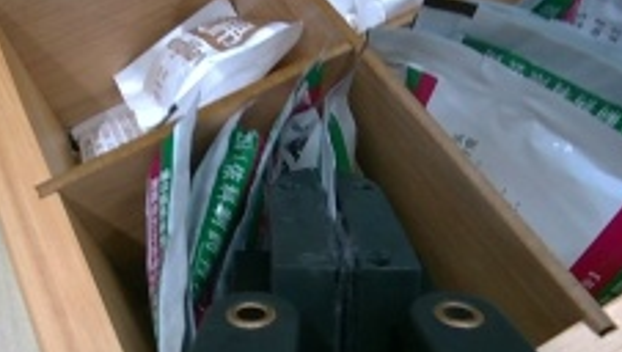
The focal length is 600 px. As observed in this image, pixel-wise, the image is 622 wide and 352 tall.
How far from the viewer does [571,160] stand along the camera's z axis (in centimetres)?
12.0

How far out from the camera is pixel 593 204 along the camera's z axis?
118 millimetres

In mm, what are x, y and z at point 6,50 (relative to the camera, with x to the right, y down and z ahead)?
(-74, -31, 141)

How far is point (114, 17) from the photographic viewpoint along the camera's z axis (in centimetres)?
17.4

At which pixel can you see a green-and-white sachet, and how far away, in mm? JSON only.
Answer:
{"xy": [213, 221], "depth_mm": 95}

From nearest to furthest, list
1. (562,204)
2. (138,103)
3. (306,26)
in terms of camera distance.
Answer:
1. (562,204)
2. (306,26)
3. (138,103)

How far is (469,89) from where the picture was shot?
0.128 metres

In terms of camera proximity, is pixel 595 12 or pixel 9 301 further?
pixel 9 301

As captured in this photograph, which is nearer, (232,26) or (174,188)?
(174,188)

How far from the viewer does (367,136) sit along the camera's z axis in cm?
13.3

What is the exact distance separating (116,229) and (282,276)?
0.210ft

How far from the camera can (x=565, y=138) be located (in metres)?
0.120

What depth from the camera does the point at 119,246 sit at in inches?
5.20

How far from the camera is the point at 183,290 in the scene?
8.7 cm

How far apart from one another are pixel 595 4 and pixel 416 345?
0.104 meters

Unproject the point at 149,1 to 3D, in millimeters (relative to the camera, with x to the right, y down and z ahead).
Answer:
(-48, -52, 176)

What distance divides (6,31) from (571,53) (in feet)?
0.453

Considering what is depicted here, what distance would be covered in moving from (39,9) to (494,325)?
5.69 inches

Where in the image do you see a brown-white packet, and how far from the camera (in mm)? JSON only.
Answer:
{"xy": [202, 56], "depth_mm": 151}
